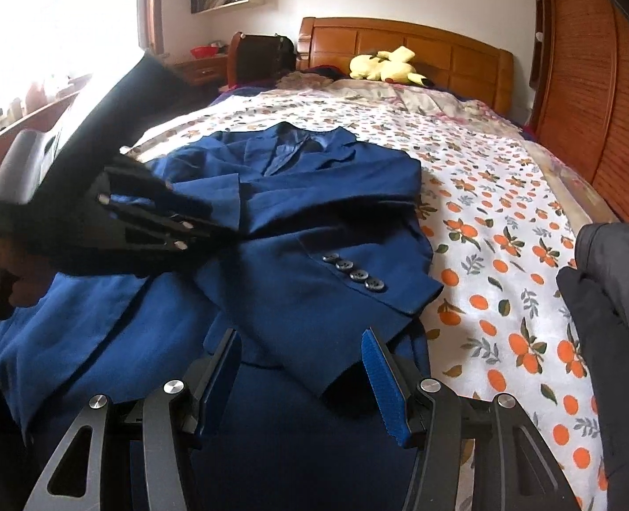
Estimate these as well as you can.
What distance separates the yellow plush toy @ x=385, y=66 from the wooden headboard @ x=414, y=48 (cm)? -> 31.0 cm
What distance separates the dark bag @ x=258, y=57 from the navy blue suit jacket @ x=303, y=239 (cm)? -> 150.1 cm
What distance separates the orange-print bedsheet @ x=501, y=247 from the spot at x=397, y=77 (cm)? -> 145.4 cm
What distance separates the spot at x=321, y=68 from the spot at x=327, y=255 (cm)? -> 174.7 cm
What distance separates the spot at x=460, y=166 from the spot at x=270, y=273 (cm)? -> 48.7 cm
What distance separates the spot at x=191, y=295 from the spot at x=315, y=75 (cm)? -> 169.7 cm
Depth estimate for the wooden headboard @ x=414, y=48, please. In cm, please. -> 129.2 cm
